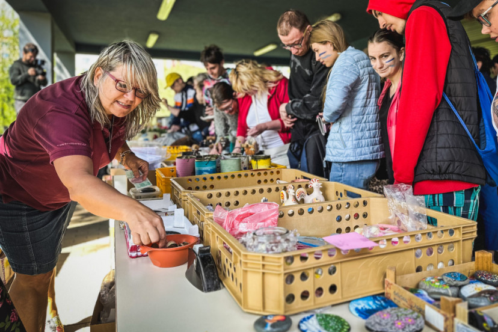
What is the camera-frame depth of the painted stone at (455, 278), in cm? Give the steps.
Edges: (442, 278), (469, 279)
Actual size across the view ≈ 6.4 cm
Apparent size = sqrt((469 - 442)^2 + (279 - 278)^2) = 27 px
Focal length ≈ 410 px
Depth = focal length * actual size / apparent size = 410 * 6.4 / 27 = 97.2 cm
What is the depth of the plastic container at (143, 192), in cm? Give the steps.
Edges: (129, 194), (161, 191)
Actual size across the view ≈ 17.0 cm
Apparent size = sqrt((161 - 129)^2 + (194 - 191)^2) = 32 px
Depth = focal length * actual size / apparent size = 410 * 17.0 / 32 = 217.8 cm
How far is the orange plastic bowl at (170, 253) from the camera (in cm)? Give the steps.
Edges: (149, 259), (198, 238)
Actual size across the view ≈ 16.1 cm
Apparent size = sqrt((198 - 149)^2 + (259 - 238)^2) = 53 px
Depth = focal length * actual size / apparent size = 410 * 16.1 / 53 = 124.5 cm
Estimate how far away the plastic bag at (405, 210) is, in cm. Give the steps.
Edges: (405, 184), (405, 231)
Actual size across the view ≈ 15.2 cm
Apparent size = 231 - 184 = 47 px
Depth = focal length * actual size / apparent size = 410 * 15.2 / 47 = 132.6 cm
